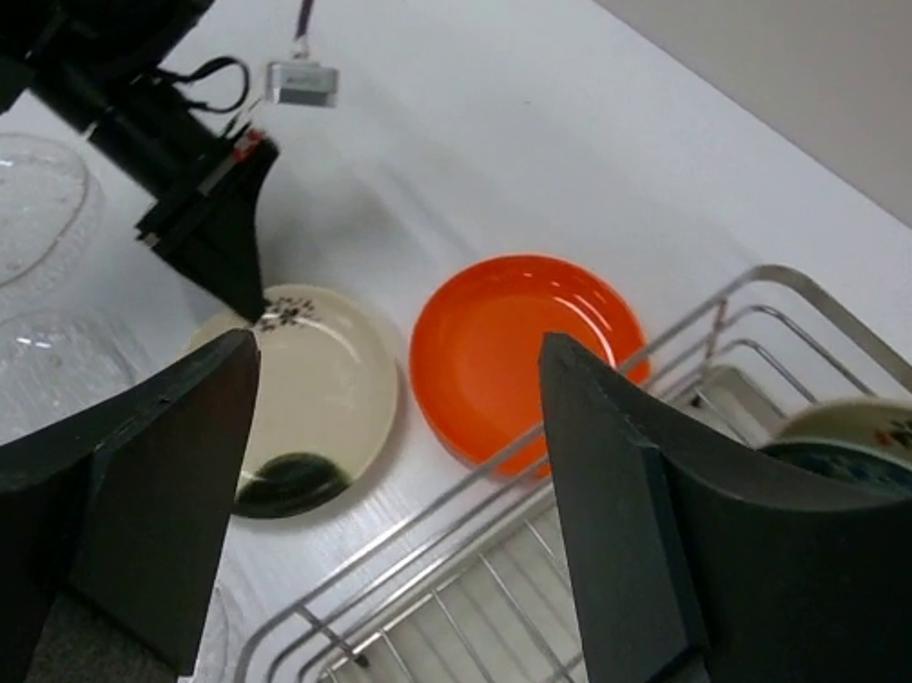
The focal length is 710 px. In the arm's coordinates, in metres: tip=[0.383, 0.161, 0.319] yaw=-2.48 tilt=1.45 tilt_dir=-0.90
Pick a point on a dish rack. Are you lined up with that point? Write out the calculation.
Dish rack: pixel (454, 604)
Going straight down, the gripper lands at: (436, 573)
Error right in the picture: about 0.009 m
Error up in the picture: about -0.012 m
Picture right, in the arm's axes = (cos(yaw), sin(yaw)) = (cos(-2.48), sin(-2.48)) = (-0.789, -0.614)
Picture up, in the arm's axes = (-sin(yaw), cos(yaw)) = (0.614, -0.789)
Move = error right * picture right + error up * picture up = 0.009 * (-0.789, -0.614) + (-0.012) * (0.614, -0.789) = (-0.014, 0.004) m
Goal = tip + move = (0.383, 0.161) + (-0.014, 0.004) = (0.369, 0.165) m
Distance to move = sqrt((-0.014)^2 + 0.004^2) = 0.015 m
Lined up (within 0.02 m)? 0.015 < 0.02, so yes
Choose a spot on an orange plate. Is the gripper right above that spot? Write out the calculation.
Orange plate: pixel (477, 334)
Going straight down, the gripper lands at: (436, 573)
Error right in the picture: about 0.027 m
Error up in the picture: about 0.152 m
Picture right, in the arm's axes = (cos(yaw), sin(yaw)) = (cos(-2.48), sin(-2.48)) = (-0.789, -0.614)
Picture up, in the arm's axes = (-sin(yaw), cos(yaw)) = (0.614, -0.789)
Move = error right * picture right + error up * picture up = 0.027 * (-0.789, -0.614) + 0.152 * (0.614, -0.789) = (0.072, -0.137) m
Goal = tip + move = (0.383, 0.161) + (0.072, -0.137) = (0.455, 0.024) m
Distance to move = sqrt(0.072^2 + (-0.137)^2) = 0.155 m
Lined up (within 0.02 m)? 0.155 >= 0.02, so no
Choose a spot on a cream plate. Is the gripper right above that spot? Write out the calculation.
Cream plate: pixel (329, 386)
Going straight down, the gripper lands at: (436, 573)
Error right in the picture: about -0.071 m
Error up in the picture: about 0.117 m
Picture right, in the arm's axes = (cos(yaw), sin(yaw)) = (cos(-2.48), sin(-2.48)) = (-0.789, -0.614)
Picture up, in the arm's axes = (-sin(yaw), cos(yaw)) = (0.614, -0.789)
Move = error right * picture right + error up * picture up = -0.071 * (-0.789, -0.614) + 0.117 * (0.614, -0.789) = (0.128, -0.049) m
Goal = tip + move = (0.383, 0.161) + (0.128, -0.049) = (0.511, 0.112) m
Distance to move = sqrt(0.128^2 + (-0.049)^2) = 0.137 m
Lined up (within 0.02 m)? 0.137 >= 0.02, so no
